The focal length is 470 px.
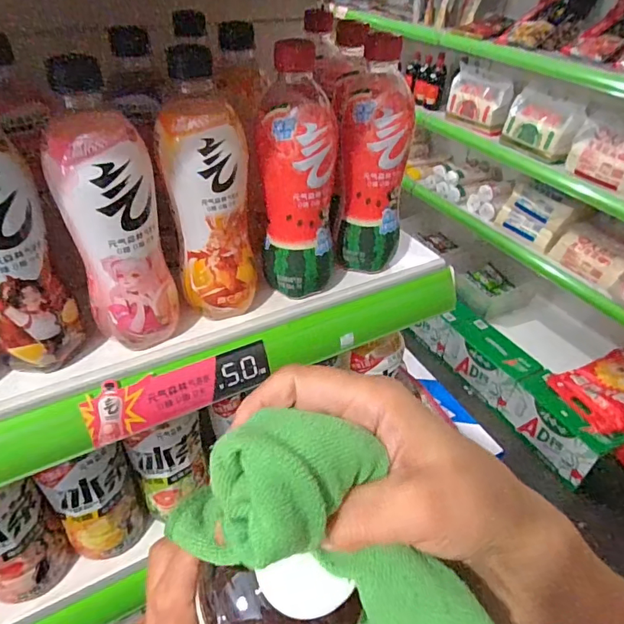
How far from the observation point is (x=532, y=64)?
168.7cm

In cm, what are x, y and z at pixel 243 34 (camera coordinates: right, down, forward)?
(-5.9, -24.0, 40.9)

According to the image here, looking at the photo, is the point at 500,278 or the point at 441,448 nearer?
the point at 441,448

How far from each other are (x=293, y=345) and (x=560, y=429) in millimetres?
1528

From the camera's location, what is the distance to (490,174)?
2.171 metres

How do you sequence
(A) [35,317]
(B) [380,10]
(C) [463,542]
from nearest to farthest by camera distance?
(C) [463,542] < (A) [35,317] < (B) [380,10]

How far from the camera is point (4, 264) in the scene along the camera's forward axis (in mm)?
309

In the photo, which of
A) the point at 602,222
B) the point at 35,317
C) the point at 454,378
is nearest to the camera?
the point at 35,317

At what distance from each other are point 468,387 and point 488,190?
2.719 ft

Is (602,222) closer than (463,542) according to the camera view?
No

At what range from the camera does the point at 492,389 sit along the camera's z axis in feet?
6.157

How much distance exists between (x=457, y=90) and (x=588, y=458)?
1524 mm

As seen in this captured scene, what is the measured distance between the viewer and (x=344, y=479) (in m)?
0.158

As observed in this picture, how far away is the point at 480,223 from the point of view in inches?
79.39

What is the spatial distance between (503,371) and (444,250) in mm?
901

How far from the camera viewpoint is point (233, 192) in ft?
1.175

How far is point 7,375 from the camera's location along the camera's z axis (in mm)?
369

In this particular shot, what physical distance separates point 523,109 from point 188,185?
1776 millimetres

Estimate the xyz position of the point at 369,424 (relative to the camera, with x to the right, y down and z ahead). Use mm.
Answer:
(23, 44, 186)

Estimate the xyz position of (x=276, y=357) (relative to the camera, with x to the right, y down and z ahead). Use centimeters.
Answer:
(-3.1, 4.0, 42.3)

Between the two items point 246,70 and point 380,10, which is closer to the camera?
point 246,70

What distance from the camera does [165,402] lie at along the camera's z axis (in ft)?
1.255

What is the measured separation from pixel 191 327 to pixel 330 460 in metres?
0.288
